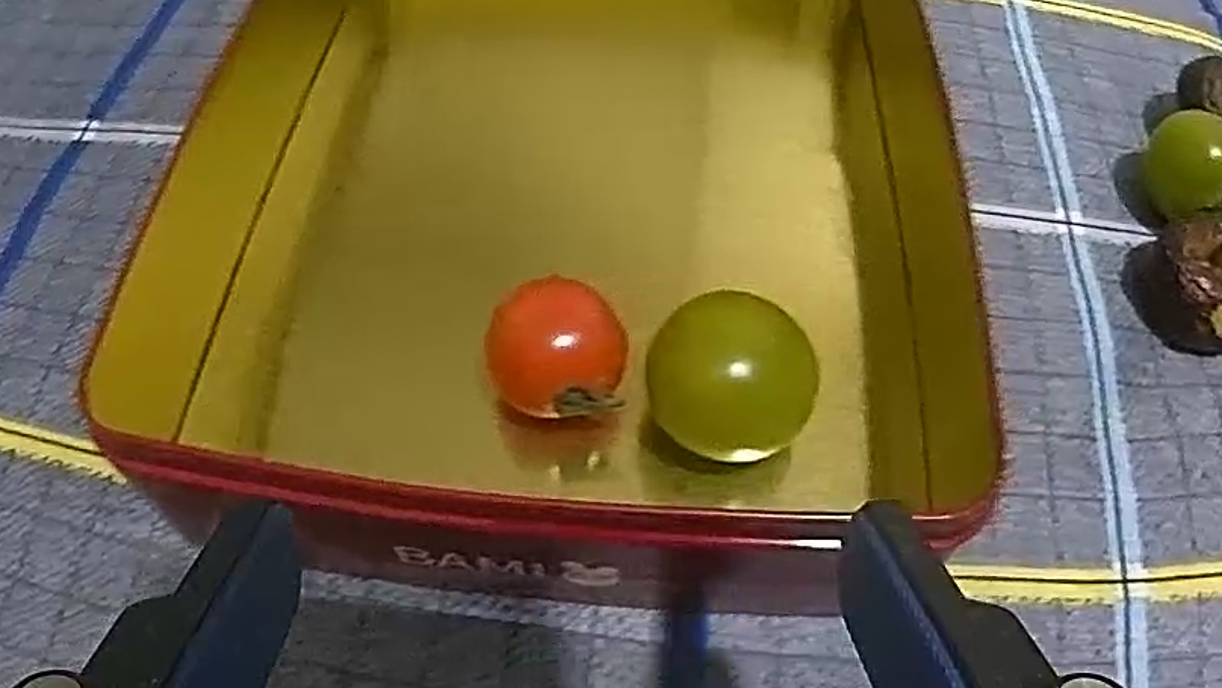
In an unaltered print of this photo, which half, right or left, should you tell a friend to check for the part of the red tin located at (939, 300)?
right
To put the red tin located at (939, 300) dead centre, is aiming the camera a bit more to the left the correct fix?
no
